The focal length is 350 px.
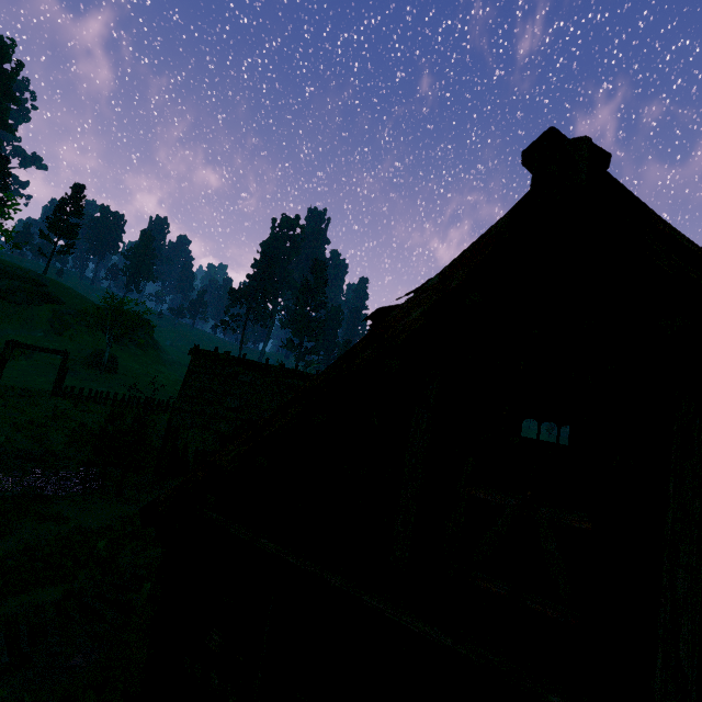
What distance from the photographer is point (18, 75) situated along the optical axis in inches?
2552

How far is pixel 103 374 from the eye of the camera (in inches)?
1720

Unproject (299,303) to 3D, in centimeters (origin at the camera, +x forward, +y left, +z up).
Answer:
(7719, 1122, 1049)

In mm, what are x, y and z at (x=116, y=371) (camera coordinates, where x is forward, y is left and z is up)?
(47000, 31358, -2717)

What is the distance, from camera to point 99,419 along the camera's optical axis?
27.8 meters

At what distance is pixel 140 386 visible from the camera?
45438 millimetres

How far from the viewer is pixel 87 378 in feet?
133

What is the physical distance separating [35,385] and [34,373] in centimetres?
740

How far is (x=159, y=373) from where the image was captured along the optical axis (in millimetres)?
55281

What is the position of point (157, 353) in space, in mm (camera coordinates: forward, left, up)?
(62875, 34679, -491)

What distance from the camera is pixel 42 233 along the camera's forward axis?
5509cm

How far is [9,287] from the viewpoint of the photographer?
4772 centimetres

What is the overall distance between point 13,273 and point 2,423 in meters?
40.5

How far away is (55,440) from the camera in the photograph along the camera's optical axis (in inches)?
899
